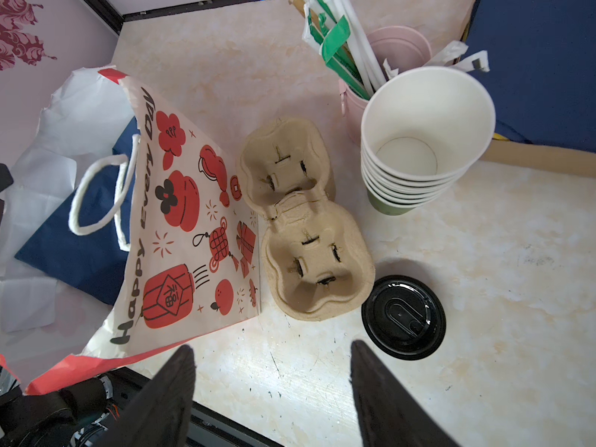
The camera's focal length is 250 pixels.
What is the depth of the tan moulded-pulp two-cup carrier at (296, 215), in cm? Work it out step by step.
True size ≈ 21.8 cm
Opposite edges: (260, 127), (338, 315)
Size in pixels = √((338 − 260)² + (315 − 127)²) = 204 px
Distance from the camera = focal length × true size / size in pixels = 250 × 21.8 / 204 = 26.7 cm
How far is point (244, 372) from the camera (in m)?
0.381
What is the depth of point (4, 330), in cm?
20.7
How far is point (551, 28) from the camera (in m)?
0.282
